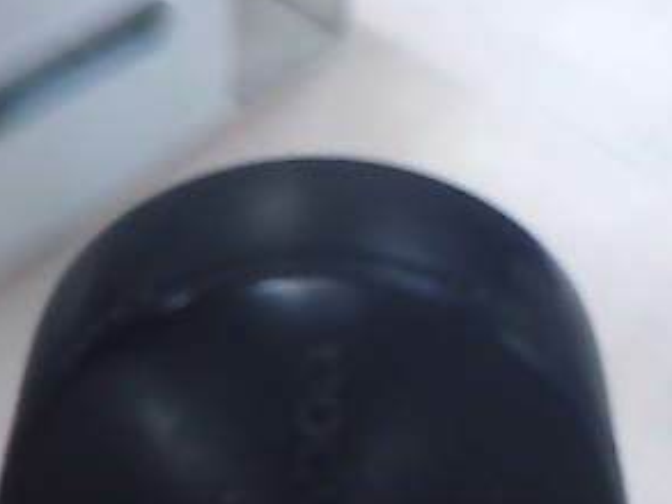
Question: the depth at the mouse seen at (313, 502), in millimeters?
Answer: Its depth is about 79mm.

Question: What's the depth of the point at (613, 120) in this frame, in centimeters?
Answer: Looks like 34.5cm.

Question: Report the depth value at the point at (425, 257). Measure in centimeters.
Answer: About 8.6cm.

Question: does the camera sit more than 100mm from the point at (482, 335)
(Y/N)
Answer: N.

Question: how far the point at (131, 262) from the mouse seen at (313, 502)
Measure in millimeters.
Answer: 27mm

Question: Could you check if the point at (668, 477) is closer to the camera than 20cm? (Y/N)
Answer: N.

